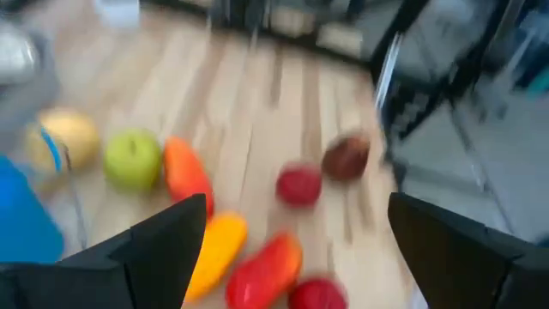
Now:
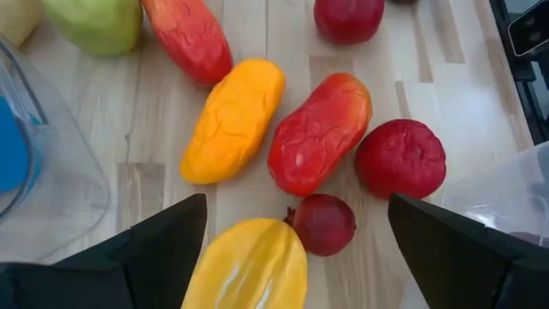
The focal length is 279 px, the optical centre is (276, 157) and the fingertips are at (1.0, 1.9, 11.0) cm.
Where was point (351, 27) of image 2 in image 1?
[298, 199]
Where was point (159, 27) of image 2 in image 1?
[171, 184]
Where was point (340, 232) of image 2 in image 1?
out of view
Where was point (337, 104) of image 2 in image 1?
[278, 259]
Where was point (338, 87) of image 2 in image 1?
[281, 247]
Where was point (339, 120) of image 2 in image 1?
[278, 271]
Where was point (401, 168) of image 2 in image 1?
out of view
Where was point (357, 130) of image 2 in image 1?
[289, 281]
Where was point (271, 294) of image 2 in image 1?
out of view
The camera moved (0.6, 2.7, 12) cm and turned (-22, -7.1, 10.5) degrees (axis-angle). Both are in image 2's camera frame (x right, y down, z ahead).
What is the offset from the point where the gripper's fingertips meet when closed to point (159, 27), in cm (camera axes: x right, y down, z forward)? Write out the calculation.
Same point in image 1: (171, 184)
Lens distortion: small
Corrected for the turn = (171, 184) rotated by (22, 7.1, -10.5) degrees = (204, 92)
Shift in y = 92 − 27 = 65 px
Pixels from centre = 92 − 157 = -65 px
Depth = (focal length × move down − pixels from centre × move ahead) / shift = (279 × 2.7 − (-65) × 12) / 65 = (753.3 − (-780)) / 65 = 1533.3 / 65 = 23.6 cm
Right of the camera ≈ -9.9 cm
Down from the camera ≈ -11.1 cm
From the fingertips = (right, down, depth) − fingertips = (-9.9, -11.1, 23.6) − (1.0, 1.9, 11.0) = (-10.9, -13.0, 12.6) cm
Between the fingers? no
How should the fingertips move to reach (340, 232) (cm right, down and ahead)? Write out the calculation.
Same point in image 1: out of view, so can't triangulate
Estimated depth ≈ 20.4 cm
Right of the camera = (x − centre x) × depth / focal length = (340 − 276) × 20.4 / 279 = 4.7 cm
Down from the camera = (y − centre y) × depth / focal length = (232 − 157) × 20.4 / 279 = 5.5 cm
From the fingertips = (right, down, depth) − fingertips = (4.7, 5.5, 20.4) − (1.0, 1.9, 11.0) = (3.7, 3.6, 9.4) cm
Between the fingers? no
